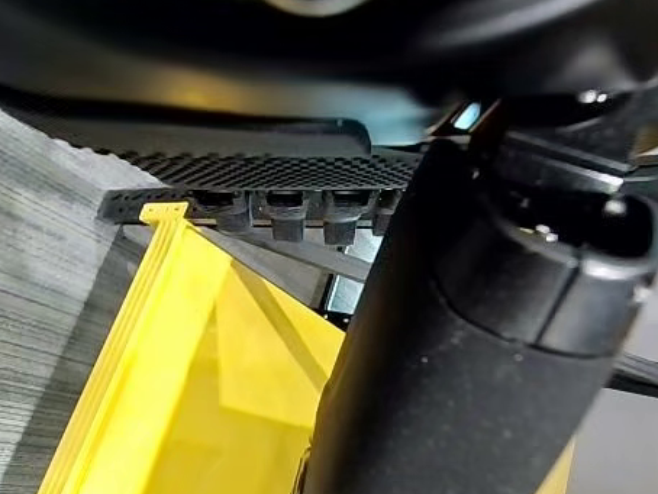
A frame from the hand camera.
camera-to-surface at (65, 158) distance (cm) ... 55.9
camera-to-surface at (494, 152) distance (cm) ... 6.3
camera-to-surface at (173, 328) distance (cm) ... 48.5
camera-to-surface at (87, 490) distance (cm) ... 42.9
